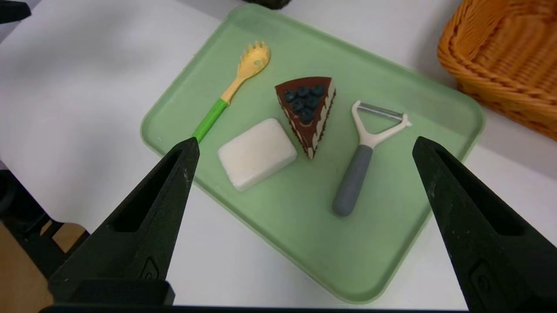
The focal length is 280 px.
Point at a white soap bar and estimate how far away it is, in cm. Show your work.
Location: (260, 151)
Opposite edges: (226, 172), (286, 136)
Size in the image = √((286 − 226)² + (172 − 136)²) = 70 px
Physical size ≈ 8.4 cm
Distance from the camera = focal length × physical size ÷ size in the image = 280 × 8.4 ÷ 70 = 33.6 cm
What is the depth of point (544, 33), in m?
0.327
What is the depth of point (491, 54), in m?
0.332
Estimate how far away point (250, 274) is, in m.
0.322
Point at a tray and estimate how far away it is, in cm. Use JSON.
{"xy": [349, 250], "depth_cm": 30.7}
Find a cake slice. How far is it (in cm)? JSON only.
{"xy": [306, 94], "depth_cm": 32.0}
